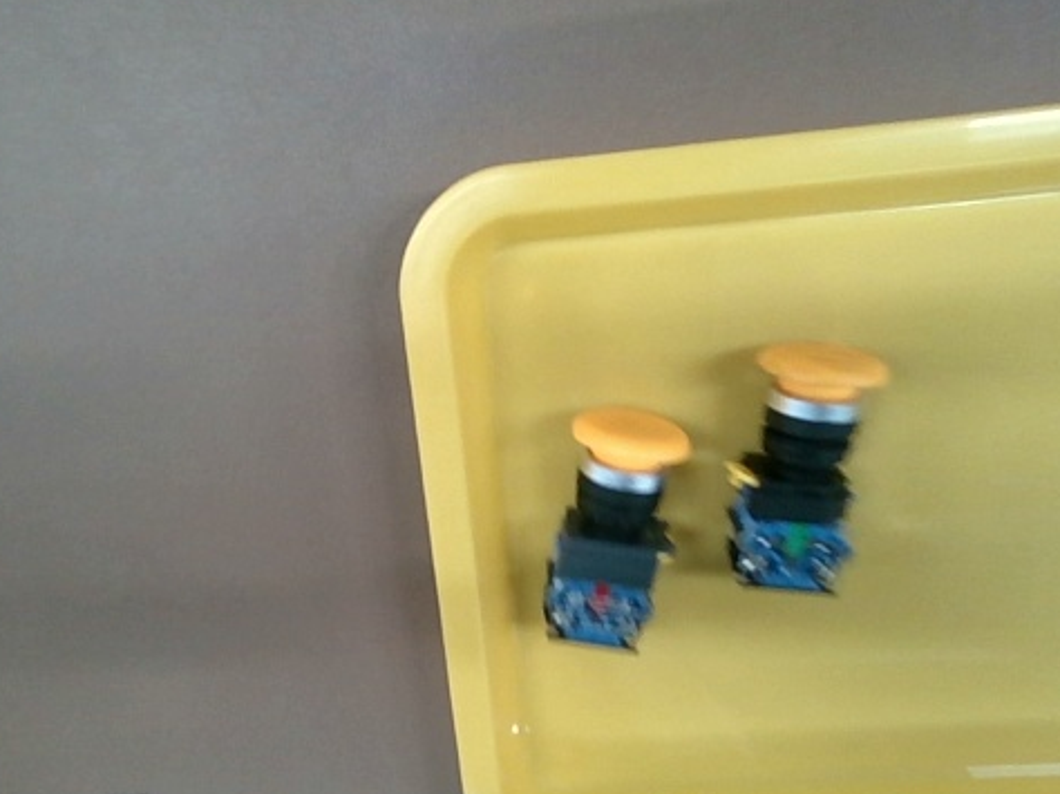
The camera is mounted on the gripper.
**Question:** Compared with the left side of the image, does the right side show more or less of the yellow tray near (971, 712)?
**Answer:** more

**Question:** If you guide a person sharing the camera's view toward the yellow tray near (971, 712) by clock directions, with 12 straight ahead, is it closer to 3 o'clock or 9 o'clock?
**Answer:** 3 o'clock

